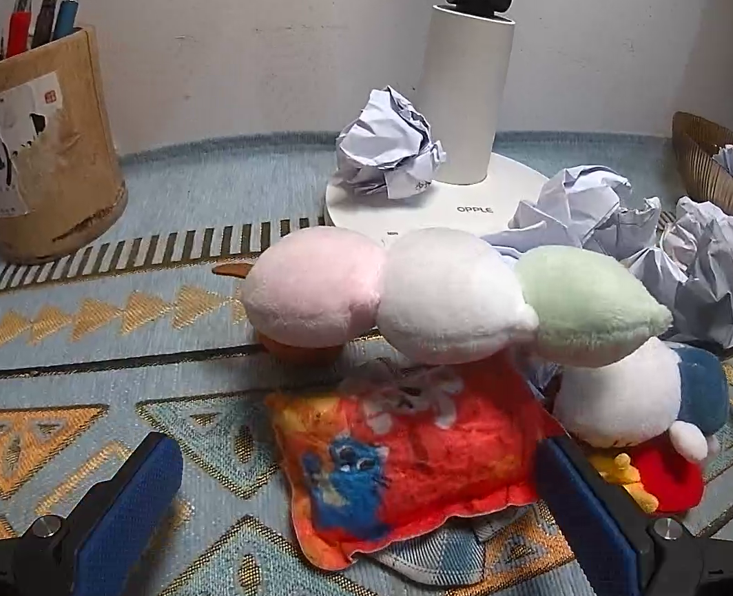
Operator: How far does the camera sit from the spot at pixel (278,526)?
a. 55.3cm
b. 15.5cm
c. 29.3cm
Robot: b. 15.5cm
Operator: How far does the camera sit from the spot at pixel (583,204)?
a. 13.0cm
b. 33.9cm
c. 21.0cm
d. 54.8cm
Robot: c. 21.0cm
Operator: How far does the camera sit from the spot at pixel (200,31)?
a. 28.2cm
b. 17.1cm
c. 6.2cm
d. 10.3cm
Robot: a. 28.2cm
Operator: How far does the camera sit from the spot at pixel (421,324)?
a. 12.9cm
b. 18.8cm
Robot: a. 12.9cm
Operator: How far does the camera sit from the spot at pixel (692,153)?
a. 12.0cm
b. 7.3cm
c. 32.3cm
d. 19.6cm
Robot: c. 32.3cm
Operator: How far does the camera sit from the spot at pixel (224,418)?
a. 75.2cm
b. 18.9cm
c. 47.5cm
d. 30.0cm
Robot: b. 18.9cm
